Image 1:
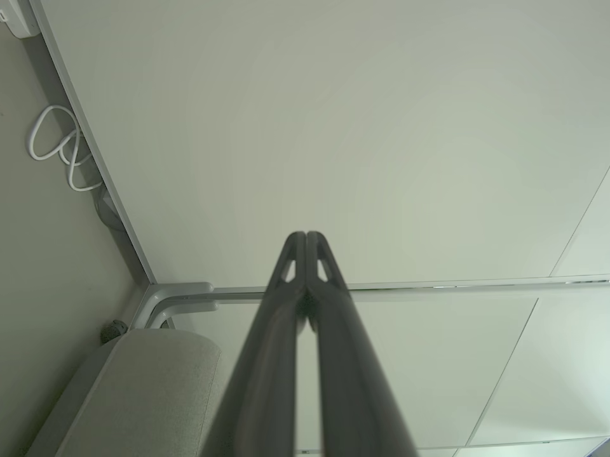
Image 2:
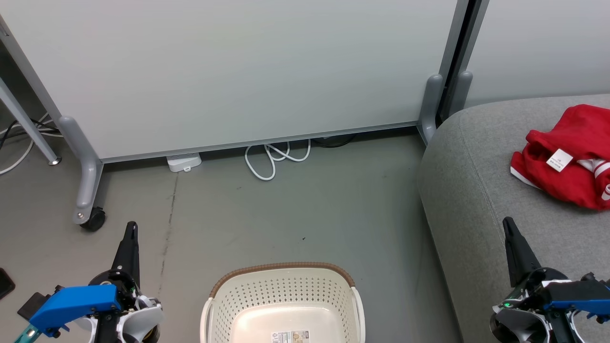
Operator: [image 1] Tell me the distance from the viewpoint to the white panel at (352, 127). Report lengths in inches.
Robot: 25.8 inches.
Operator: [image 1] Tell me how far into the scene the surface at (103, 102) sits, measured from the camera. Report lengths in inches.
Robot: 24.8 inches.
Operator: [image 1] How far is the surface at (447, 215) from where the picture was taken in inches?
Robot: 30.7 inches.
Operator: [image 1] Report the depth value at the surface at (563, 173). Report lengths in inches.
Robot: 27.6 inches.
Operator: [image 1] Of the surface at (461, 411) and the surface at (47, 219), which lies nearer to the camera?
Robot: The surface at (47, 219).
